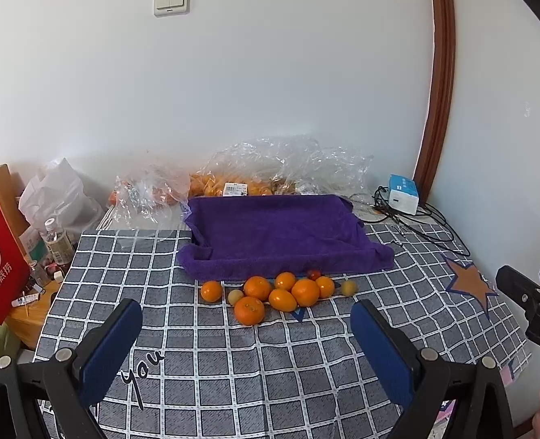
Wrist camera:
Input: distance camera the small red fruit at [314, 274]
Options: 743 mm | 1410 mm | 207 mm | 392 mm
Output: 392 mm
Input: From the camera, how far is the bottle at [55, 240]?
Options: 258 mm | 1035 mm | 410 mm | 652 mm
Output: 410 mm
Input: Which one's nearer, the white plastic bag at [55, 195] or the point at [444, 339]?
Options: the white plastic bag at [55, 195] | the point at [444, 339]
Output: the point at [444, 339]
Input: Is it the case that the small pale round fruit at [235, 295] lies farther from the camera than the point at [148, 379]?
Options: Yes | No
Output: Yes
Input: Can you tell me whether the purple towel-lined tray at [279, 232] or the point at [388, 414] is closer to the camera?
Options: the purple towel-lined tray at [279, 232] | the point at [388, 414]
Output: the point at [388, 414]
